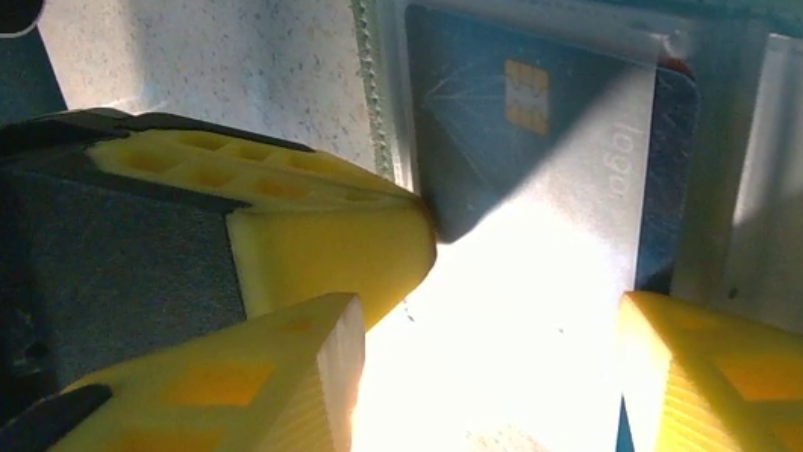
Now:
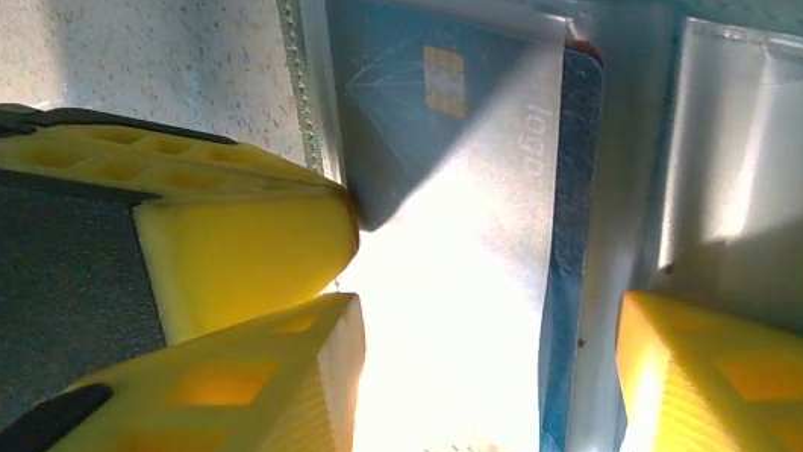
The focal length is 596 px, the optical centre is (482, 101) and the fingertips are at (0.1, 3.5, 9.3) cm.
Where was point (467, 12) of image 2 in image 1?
[554, 28]
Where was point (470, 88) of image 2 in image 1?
[553, 104]
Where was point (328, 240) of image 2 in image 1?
[408, 252]
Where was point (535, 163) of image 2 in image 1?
[621, 181]
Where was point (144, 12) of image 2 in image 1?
[220, 19]
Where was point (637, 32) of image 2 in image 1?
[733, 50]
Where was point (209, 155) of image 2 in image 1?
[290, 162]
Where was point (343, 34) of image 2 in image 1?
[422, 47]
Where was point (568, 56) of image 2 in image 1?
[661, 74]
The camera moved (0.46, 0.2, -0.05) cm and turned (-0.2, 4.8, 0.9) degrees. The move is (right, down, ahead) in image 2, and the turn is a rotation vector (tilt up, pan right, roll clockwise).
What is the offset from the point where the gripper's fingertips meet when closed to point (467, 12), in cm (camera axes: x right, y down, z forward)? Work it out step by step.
Match in image 1: (554, 28)
Lens distortion: small
With the camera's turn undone = (554, 28) rotated by (0.2, -4.8, -0.9) degrees = (503, 26)
Parallax in x = 503 − 467 = 36 px
Pixels from centre = 503 − 482 = 21 px
Depth = (focal length × move right − pixels from centre × move ahead) ÷ parallax = (596 × 0.46 − 21 × (-0.05)) ÷ 36 = (274.16 − (-1.05)) ÷ 36 = 275.21 ÷ 36 = 7.6 cm
Right of the camera = (x − centre x) × depth ÷ focal length = (467 − 482) × 7.6 ÷ 596 = -0.2 cm
Down from the camera = (y − centre y) × depth ÷ focal length = (12 − 101) × 7.6 ÷ 596 = -1.1 cm
Offset = (right, down, depth) − fingertips = (-0.2, -1.1, 7.6) − (0.1, 3.5, 9.3) = (-0.3, -4.6, -1.7) cm
Between the fingers? no
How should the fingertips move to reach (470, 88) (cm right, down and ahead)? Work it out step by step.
Match in image 1: (553, 104)
Lens distortion: small
With the camera's turn undone = (553, 104) rotated by (0.2, -4.8, -0.9) degrees = (503, 101)
Parallax in x = 503 − 470 = 33 px
Pixels from centre = 503 − 482 = 21 px
Depth = (focal length × move right − pixels from centre × move ahead) ÷ parallax = (596 × 0.46 − 21 × (-0.05)) ÷ 33 = (274.16 − (-1.05)) ÷ 33 = 275.21 ÷ 33 = 8.3 cm
Right of the camera = (x − centre x) × depth ÷ focal length = (470 − 482) × 8.3 ÷ 596 = -0.2 cm
Down from the camera = (y − centre y) × depth ÷ focal length = (88 − 101) × 8.3 ÷ 596 = -0.2 cm
Offset = (right, down, depth) − fingertips = (-0.2, -0.2, 8.3) − (0.1, 3.5, 9.3) = (-0.3, -3.7, -1.0) cm
Between the fingers? no
